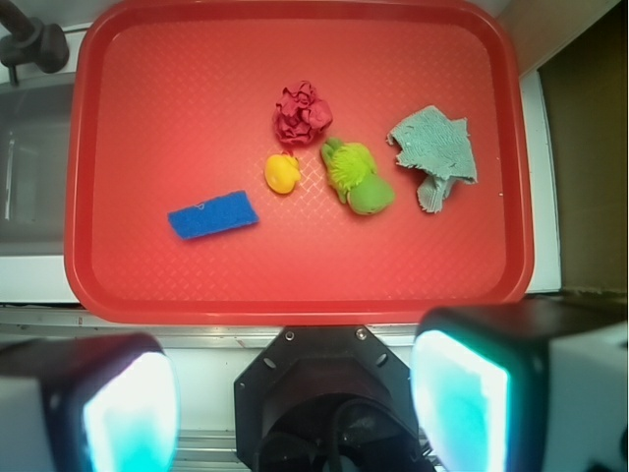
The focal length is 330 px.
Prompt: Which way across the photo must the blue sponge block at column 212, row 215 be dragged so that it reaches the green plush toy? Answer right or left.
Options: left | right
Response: right

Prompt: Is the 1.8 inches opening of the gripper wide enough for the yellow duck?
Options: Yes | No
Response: Yes

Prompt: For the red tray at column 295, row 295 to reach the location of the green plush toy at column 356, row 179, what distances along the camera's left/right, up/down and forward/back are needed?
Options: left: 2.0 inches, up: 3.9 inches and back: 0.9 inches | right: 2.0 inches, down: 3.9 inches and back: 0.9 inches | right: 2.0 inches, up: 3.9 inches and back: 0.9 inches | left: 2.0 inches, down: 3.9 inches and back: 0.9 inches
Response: right: 2.0 inches, up: 3.9 inches and back: 0.9 inches

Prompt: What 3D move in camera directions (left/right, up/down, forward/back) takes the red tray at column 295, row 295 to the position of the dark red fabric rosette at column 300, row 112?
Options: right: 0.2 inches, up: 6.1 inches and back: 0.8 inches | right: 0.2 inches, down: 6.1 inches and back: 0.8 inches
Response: right: 0.2 inches, up: 6.1 inches and back: 0.8 inches

